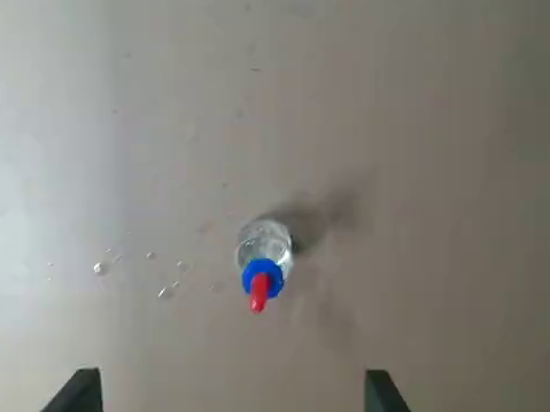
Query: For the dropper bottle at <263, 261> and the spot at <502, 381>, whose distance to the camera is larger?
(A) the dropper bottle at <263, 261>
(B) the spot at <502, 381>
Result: (B)
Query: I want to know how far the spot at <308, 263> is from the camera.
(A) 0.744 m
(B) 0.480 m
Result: (B)
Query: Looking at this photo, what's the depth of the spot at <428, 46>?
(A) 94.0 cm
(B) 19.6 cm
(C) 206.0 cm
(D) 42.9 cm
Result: (D)
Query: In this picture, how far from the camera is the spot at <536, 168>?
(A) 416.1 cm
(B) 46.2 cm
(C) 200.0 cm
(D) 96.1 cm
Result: (B)
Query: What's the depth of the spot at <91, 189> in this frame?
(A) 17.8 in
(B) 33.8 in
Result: (A)
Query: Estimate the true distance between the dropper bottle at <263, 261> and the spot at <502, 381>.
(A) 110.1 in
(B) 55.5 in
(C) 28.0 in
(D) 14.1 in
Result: (D)
